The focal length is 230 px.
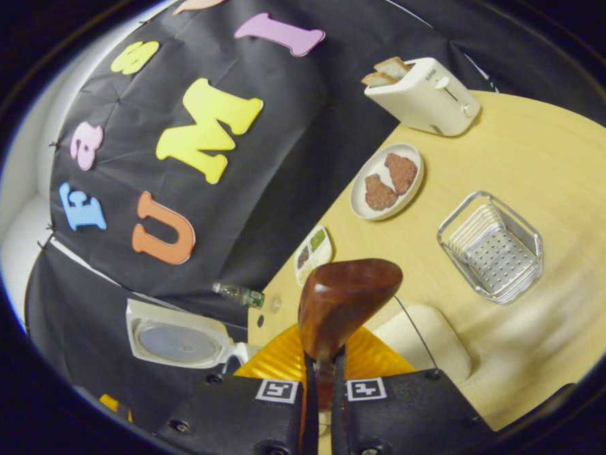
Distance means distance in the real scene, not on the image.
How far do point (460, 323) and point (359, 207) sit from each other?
1.176 ft

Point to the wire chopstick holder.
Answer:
[491,247]

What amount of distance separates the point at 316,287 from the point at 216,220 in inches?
30.79

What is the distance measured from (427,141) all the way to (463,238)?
0.943 ft

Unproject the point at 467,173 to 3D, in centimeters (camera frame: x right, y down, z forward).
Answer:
(26.6, -10.4, 27.7)

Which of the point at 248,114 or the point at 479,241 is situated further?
the point at 248,114

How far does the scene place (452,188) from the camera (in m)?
0.299

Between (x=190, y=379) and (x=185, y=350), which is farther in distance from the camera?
(x=190, y=379)

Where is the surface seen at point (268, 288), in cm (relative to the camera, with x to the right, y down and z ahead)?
(-13.4, 25.9, 79.3)

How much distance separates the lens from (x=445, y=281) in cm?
24.5

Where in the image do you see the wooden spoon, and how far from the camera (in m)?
(350, 303), 0.068 m

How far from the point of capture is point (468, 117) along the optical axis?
0.263 metres

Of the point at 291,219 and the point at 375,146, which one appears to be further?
the point at 291,219

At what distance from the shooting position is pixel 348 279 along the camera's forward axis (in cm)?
7.0

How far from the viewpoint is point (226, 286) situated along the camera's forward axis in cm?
58.9

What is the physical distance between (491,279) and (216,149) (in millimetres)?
799

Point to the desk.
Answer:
[563,180]

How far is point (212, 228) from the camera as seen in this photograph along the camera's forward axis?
2.596ft

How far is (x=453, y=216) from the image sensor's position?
0.872 feet

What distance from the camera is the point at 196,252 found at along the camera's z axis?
82.5 cm
